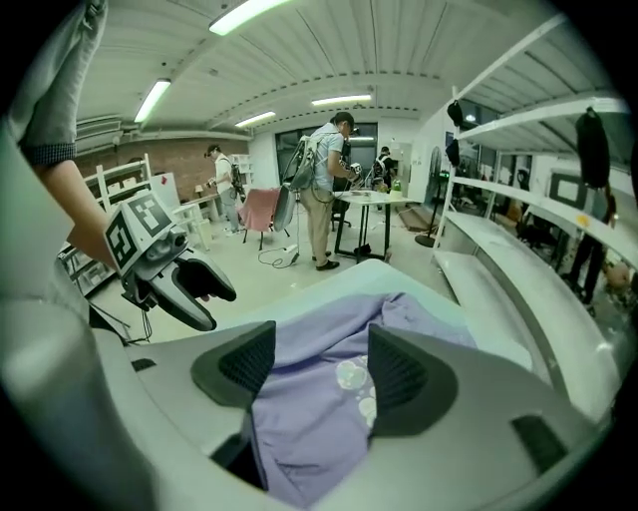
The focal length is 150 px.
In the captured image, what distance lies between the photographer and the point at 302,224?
115.18 inches

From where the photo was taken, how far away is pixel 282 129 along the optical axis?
158.97 inches

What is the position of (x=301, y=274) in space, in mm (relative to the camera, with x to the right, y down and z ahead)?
(-203, 240, 1569)

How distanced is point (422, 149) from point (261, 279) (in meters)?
4.765

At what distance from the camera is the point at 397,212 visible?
358.5 centimetres

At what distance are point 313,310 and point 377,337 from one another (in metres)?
0.300

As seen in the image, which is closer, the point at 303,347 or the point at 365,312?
the point at 303,347

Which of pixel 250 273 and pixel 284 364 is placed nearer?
pixel 284 364

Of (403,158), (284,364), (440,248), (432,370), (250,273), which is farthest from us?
(403,158)

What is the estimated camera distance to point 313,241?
143.0 cm

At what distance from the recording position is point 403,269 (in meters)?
1.564

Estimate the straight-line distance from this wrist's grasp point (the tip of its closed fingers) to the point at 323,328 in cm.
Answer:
22.9

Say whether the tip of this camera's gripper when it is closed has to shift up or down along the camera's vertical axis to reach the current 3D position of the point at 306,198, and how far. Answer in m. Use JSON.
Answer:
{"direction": "up", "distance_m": 0.517}

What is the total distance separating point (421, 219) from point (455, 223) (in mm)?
1873

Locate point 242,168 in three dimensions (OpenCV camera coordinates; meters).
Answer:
(-2.730, -2.939, 4.536)

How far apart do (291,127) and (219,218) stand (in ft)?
11.779

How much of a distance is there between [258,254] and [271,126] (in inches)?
188.82

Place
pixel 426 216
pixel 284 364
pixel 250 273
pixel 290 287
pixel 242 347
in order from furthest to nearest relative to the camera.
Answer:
1. pixel 426 216
2. pixel 250 273
3. pixel 290 287
4. pixel 284 364
5. pixel 242 347

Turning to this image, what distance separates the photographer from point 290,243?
2.229 metres

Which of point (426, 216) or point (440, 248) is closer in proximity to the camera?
point (440, 248)

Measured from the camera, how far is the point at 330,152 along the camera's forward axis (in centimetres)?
101.8

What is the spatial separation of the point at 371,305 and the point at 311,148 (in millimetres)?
1199

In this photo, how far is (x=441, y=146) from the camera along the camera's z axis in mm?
2895

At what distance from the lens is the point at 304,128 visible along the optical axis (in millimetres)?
3966

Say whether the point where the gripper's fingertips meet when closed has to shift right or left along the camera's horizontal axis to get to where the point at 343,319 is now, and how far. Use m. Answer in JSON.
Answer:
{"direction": "right", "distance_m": 0.057}

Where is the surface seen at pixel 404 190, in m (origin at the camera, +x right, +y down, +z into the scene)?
(2.276, -1.695, 3.646)

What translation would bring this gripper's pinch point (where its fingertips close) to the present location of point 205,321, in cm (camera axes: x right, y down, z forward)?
(-13.3, 3.2, 4.2)
